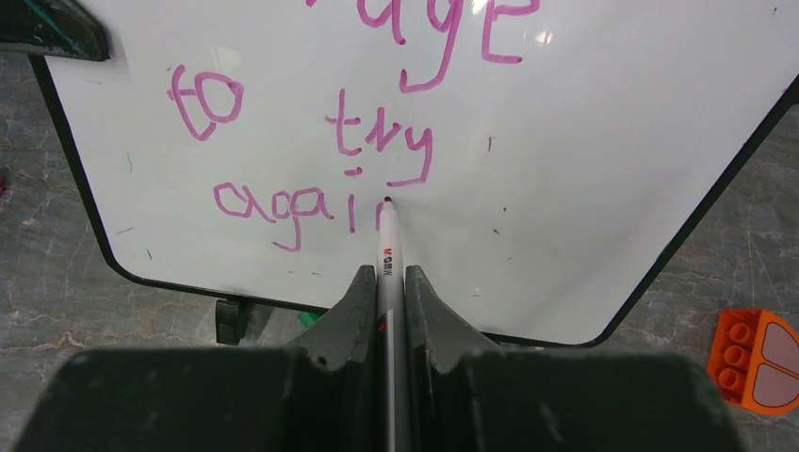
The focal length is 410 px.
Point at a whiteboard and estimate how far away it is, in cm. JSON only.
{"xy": [547, 121], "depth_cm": 16.1}
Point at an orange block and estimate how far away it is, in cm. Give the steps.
Position in the image: (753, 364)
Opposite edges: (752, 309), (752, 411)
Size in pixels = 411 - 309 = 102 px
True size: about 6.3 cm
Distance from the camera = focal length * true size / size in pixels = 410 * 6.3 / 102 = 25.3 cm
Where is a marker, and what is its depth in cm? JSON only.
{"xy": [392, 346], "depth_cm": 10.2}
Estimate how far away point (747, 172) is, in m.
0.315
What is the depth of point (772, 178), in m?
0.316
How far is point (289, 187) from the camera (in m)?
0.189
